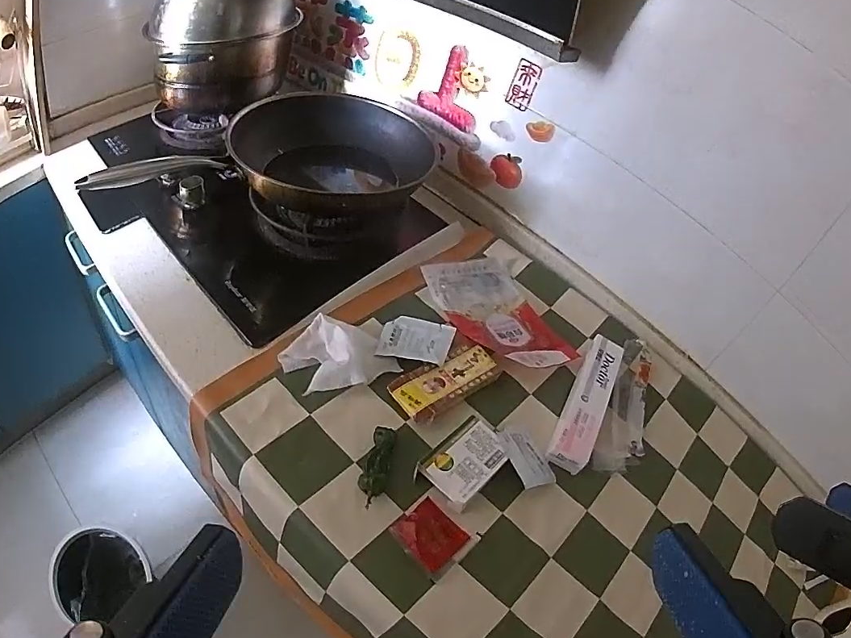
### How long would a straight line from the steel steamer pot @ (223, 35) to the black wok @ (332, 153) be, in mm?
303 millimetres

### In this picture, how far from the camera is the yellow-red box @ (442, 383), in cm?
60.4 centimetres

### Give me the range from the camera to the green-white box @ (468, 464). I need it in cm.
54.7 centimetres

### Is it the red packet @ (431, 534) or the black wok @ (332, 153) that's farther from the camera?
the black wok

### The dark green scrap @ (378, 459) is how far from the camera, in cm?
52.4 centimetres

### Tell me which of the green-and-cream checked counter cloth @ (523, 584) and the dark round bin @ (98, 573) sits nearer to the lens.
the green-and-cream checked counter cloth

